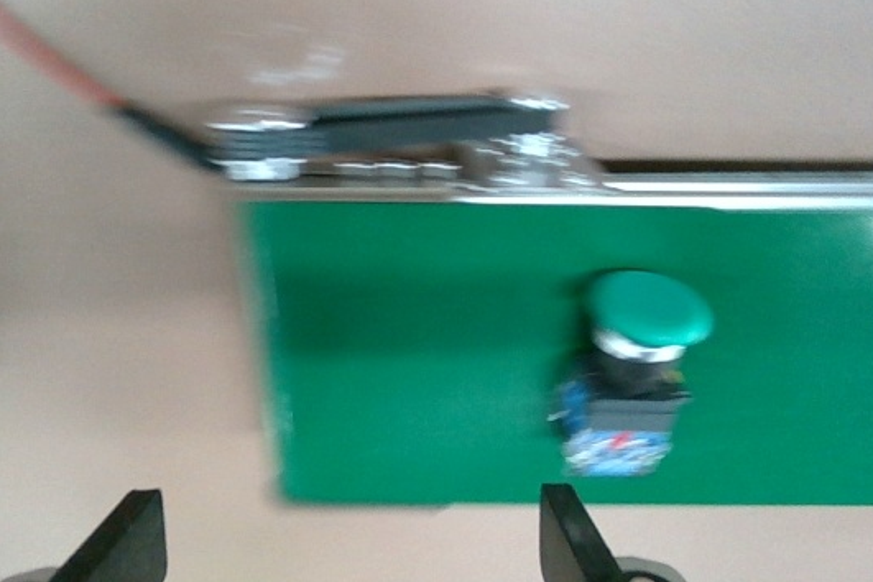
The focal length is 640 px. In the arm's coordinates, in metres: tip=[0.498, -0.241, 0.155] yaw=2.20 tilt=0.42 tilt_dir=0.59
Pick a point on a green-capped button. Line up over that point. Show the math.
Green-capped button: pixel (645, 306)
Where the gripper would land: (372, 309)
Offset right in the picture ≈ 0.099 m
Offset up in the picture ≈ 0.007 m
Picture right, in the arm's axes = (cos(yaw), sin(yaw)) = (cos(2.20), sin(2.20)) = (-0.589, 0.808)
Picture up, in the arm's axes = (-sin(yaw), cos(yaw)) = (-0.808, -0.589)
Move = offset right × picture right + offset up × picture up = 0.099 × (-0.589, 0.808) + 0.007 × (-0.808, -0.589) = (-0.064, 0.076) m
Target = tip + move = (0.498, -0.241) + (-0.064, 0.076) = (0.434, -0.165) m
Length of the move = √((-0.064)² + 0.076²) = 0.099 m
Already lined up (within 0.02 m)? 0.099 ≥ 0.02, so no
